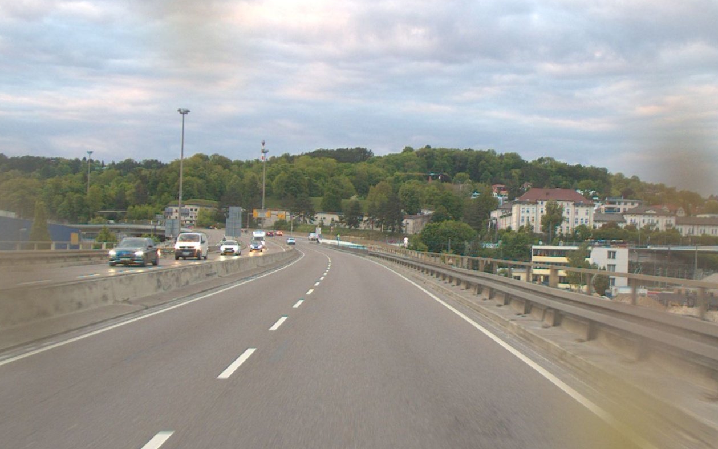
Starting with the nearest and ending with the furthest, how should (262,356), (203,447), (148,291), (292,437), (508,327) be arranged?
(203,447) < (292,437) < (262,356) < (508,327) < (148,291)

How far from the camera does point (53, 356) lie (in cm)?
1207

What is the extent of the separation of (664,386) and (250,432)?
397 cm

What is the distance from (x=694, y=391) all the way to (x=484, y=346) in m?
5.56

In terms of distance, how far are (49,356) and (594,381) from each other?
6.96m

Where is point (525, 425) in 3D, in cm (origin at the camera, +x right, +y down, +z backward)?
(141, 162, -776)

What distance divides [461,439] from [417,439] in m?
0.36

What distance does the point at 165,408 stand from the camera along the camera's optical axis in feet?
27.7

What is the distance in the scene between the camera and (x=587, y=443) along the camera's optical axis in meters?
7.04

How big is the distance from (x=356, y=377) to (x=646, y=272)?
12.9 ft

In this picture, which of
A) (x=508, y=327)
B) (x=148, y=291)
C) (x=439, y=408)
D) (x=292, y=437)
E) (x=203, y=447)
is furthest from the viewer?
(x=148, y=291)

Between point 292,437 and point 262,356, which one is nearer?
point 292,437

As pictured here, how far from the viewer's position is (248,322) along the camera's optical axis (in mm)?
17803

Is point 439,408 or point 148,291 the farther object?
point 148,291

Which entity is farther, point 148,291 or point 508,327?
point 148,291

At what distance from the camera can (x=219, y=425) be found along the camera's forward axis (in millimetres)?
7633

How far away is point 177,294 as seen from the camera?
1012 inches

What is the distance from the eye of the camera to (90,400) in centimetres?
885

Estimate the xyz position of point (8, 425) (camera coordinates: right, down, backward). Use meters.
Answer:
(-2.88, 1.58, -7.64)

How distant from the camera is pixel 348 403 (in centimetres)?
883

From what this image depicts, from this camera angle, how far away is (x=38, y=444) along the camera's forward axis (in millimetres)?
7064

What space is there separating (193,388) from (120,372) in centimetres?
148

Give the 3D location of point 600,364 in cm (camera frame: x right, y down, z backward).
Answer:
(275, 152, -1041)
